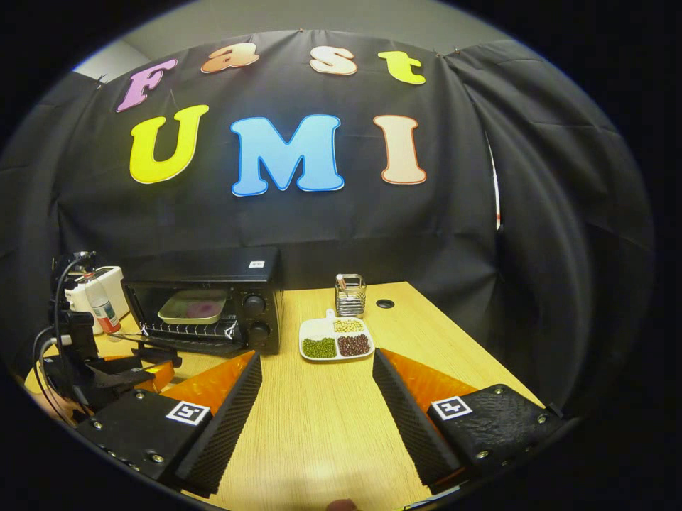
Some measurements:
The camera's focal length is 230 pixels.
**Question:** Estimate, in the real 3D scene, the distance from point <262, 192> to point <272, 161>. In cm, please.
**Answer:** 11.4 centimeters

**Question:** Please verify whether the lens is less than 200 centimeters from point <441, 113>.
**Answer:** Yes

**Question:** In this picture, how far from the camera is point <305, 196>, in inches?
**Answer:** 25.9 inches

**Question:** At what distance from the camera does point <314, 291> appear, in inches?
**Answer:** 29.4 inches

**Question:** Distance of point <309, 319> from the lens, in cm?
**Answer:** 57.4 centimeters

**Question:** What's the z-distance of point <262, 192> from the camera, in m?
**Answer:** 0.631 meters

